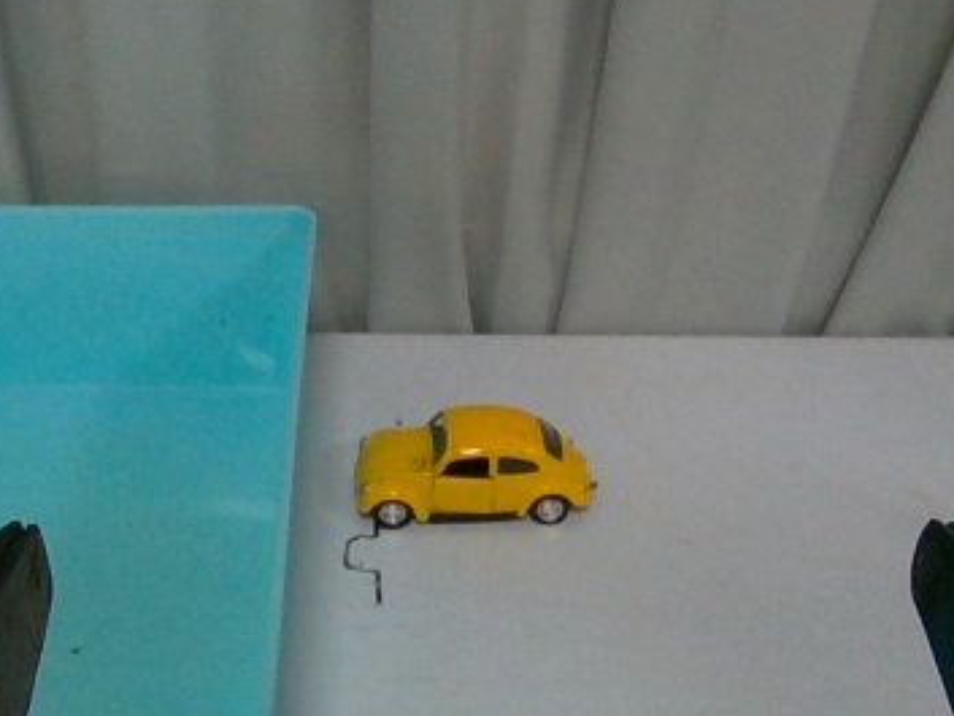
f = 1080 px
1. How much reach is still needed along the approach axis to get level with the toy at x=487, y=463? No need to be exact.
Approximately 29 cm.
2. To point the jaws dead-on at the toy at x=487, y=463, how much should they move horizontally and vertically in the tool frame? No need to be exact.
4 cm to the right; 22 cm down.
